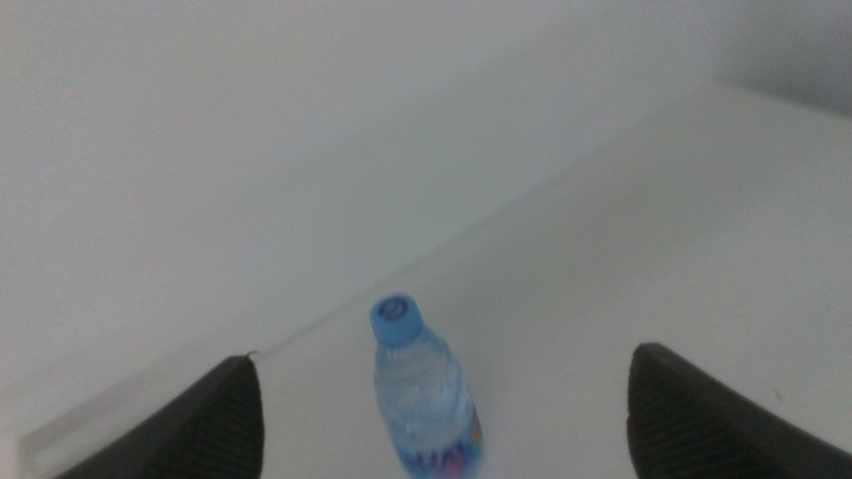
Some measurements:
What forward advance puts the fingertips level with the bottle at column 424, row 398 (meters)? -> 0.215 meters
